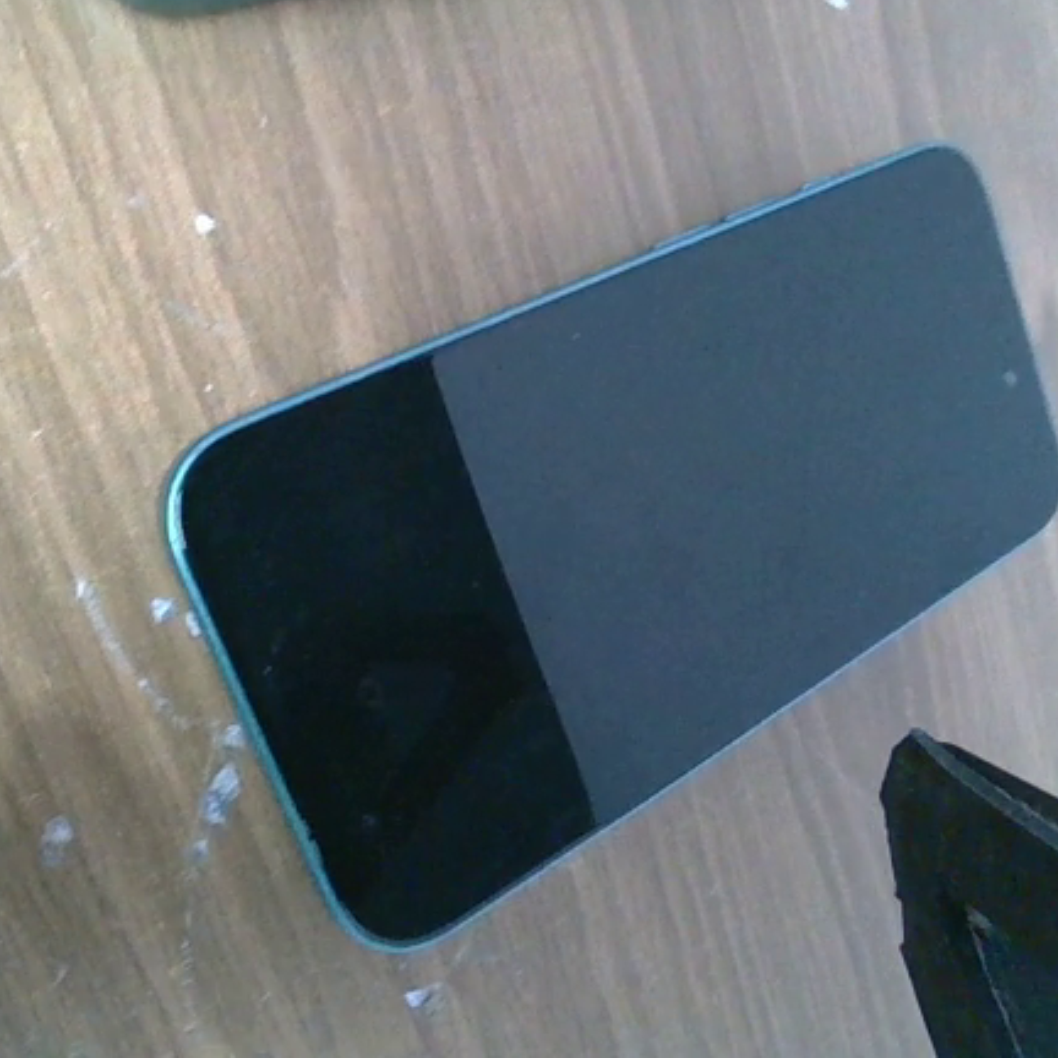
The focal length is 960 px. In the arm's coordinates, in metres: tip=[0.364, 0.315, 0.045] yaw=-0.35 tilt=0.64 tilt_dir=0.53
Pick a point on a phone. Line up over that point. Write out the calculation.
Phone: at (530, 562)
Going straight down, the gripper lands at: (349, 747)
Gap right in the image ~ 0.026 m
Gap up in the image ~ 0.021 m
Image right, in the arm's axes = (cos(yaw), sin(yaw)) = (cos(-0.35), sin(-0.35)) = (0.939, -0.343)
Image up, in the arm's axes = (-sin(yaw), cos(yaw)) = (0.343, 0.939)
Move = gap right * image right + gap up * image up = 0.026 * (0.939, -0.343) + 0.021 * (0.343, 0.939) = (0.032, 0.011) m
Goal = tip + move = (0.364, 0.315) + (0.032, 0.011) = (0.396, 0.326) m
Length of the move = sqrt(0.032**2 + 0.011**2) = 0.034 m
Lined up already (within 0.02 m)? 0.034 >= 0.02, so no
